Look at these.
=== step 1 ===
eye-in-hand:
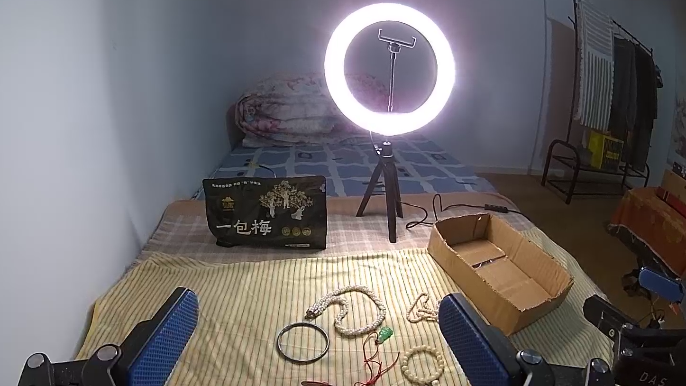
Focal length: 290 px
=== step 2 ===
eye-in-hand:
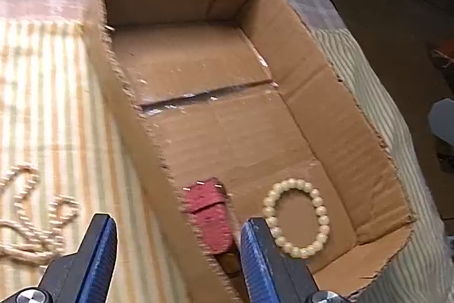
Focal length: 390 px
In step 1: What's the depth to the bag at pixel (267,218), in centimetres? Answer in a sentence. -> The distance between the lens and the bag at pixel (267,218) is 54.9 cm.
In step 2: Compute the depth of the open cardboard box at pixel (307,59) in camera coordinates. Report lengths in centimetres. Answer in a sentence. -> Relative to the camera, the open cardboard box at pixel (307,59) sits at a depth of 31.0 cm.
